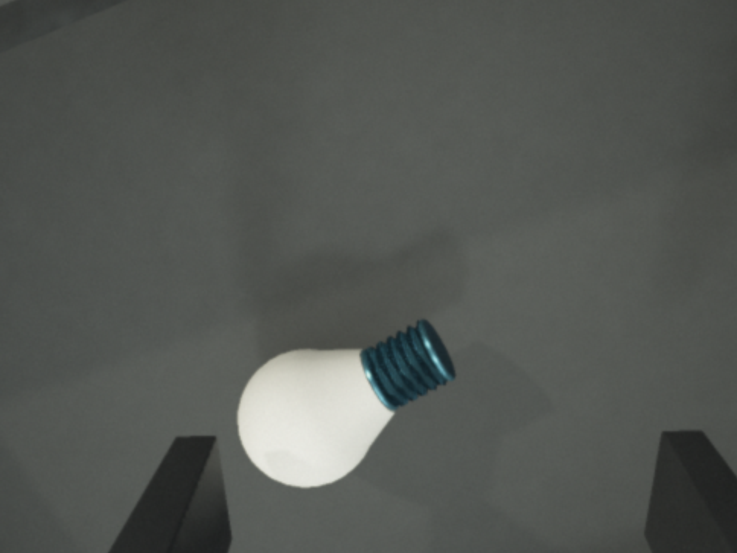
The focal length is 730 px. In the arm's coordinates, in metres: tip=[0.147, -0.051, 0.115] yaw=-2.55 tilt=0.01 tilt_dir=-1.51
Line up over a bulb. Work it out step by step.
Bulb: pixel (335, 402)
Where the gripper would land: (430, 387)
Error right in the image ≈ -0.019 m
Error up in the image ≈ 0.010 m, after correcting for the viewing angle (in raw pixels, the point is below the landing spot)
Image right, in the arm's axes = (cos(yaw), sin(yaw)) = (cos(-2.55), sin(-2.55)) = (-0.830, -0.558)
Image up, in the arm's axes = (-sin(yaw), cos(yaw)) = (0.558, -0.830)
Move = error right × image right + error up × image up = -0.019 × (-0.830, -0.558) + 0.010 × (0.558, -0.830) = (0.021, 0.002) m
Goal = tip + move = (0.147, -0.051) + (0.021, 0.002) = (0.168, -0.049) m
Length of the move = √(0.021² + 0.002²) = 0.021 m
Lined up before moving (within 0.02 m)? 0.021 ≥ 0.02, so no
